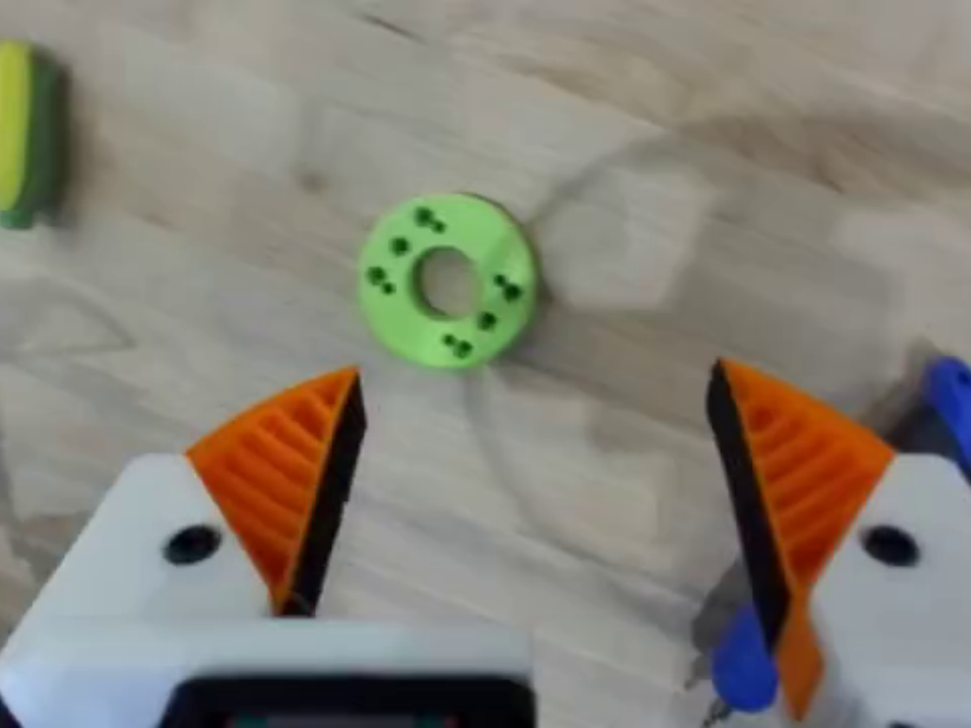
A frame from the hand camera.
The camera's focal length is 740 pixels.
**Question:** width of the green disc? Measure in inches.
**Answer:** 3.4 inches.

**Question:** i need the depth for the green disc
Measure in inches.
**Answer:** 14.2 inches.

